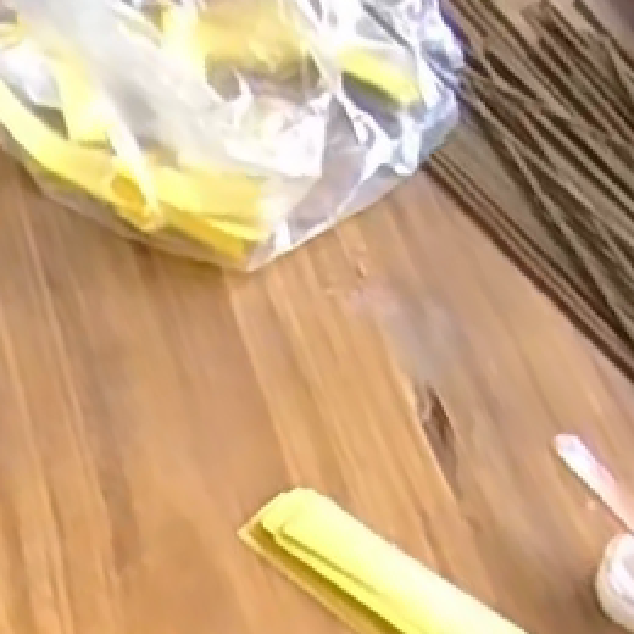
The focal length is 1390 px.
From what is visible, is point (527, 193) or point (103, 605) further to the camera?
point (527, 193)

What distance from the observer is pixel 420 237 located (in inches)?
24.63

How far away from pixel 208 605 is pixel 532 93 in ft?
1.077

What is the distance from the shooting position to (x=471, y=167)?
2.152 ft

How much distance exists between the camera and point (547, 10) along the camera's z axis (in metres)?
0.744

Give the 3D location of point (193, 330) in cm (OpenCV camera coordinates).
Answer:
(-5.1, 0.6, 57.6)

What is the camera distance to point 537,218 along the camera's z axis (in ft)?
2.086

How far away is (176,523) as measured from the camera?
51.2 centimetres

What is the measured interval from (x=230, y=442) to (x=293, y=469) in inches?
1.06

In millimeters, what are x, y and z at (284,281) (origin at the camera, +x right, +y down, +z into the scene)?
(-14, -15, 598)

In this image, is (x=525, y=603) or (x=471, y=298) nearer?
(x=525, y=603)

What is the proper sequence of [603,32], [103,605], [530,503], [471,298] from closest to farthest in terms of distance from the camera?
1. [103,605]
2. [530,503]
3. [471,298]
4. [603,32]

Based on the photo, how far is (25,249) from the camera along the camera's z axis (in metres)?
0.596

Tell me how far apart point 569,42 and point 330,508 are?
0.319 meters

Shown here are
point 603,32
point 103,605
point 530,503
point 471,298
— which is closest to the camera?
point 103,605

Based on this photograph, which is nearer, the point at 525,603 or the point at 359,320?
the point at 525,603

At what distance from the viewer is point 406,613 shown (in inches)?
19.55

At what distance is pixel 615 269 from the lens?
617 mm

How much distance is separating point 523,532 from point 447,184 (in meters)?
0.187

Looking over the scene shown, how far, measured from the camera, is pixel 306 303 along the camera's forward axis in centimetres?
59.1

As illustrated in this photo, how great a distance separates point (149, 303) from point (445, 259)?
0.434 ft

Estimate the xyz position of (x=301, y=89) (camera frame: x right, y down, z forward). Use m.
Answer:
(-0.007, -0.105, 0.635)

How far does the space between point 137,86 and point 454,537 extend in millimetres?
213
